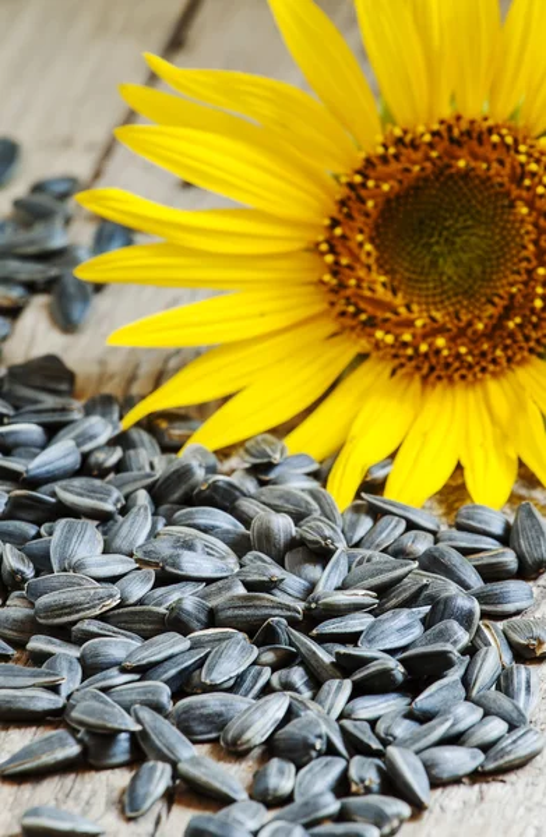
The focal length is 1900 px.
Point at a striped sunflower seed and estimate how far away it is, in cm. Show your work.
Pixel: (76, 604)
Edges: (35, 613), (119, 594)
Span in pixels = √((119 - 35)² + (613 - 594)²) = 86 px
Physical span ≈ 1.1 cm
Depth = focal length · physical span / span in pixels = 1900 · 1.1 / 86 = 24.3 cm
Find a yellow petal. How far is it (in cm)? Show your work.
Pixel: (200, 267)
Edges: (80, 267), (320, 272)
Span in pixels = √((320 - 80)² + (272 - 267)²) = 240 px
Physical span ≈ 3.5 cm
Depth = focal length · physical span / span in pixels = 1900 · 3.5 / 240 = 27.7 cm
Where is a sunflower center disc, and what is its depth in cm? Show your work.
Pixel: (448, 239)
Edges: (379, 265), (517, 215)
Span in pixels = √((517 - 379)² + (265 - 215)²) = 147 px
Physical span ≈ 2.1 cm
Depth = focal length · physical span / span in pixels = 1900 · 2.1 / 147 = 27.1 cm
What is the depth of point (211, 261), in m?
0.276
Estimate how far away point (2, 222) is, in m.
0.320
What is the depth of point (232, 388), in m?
0.275
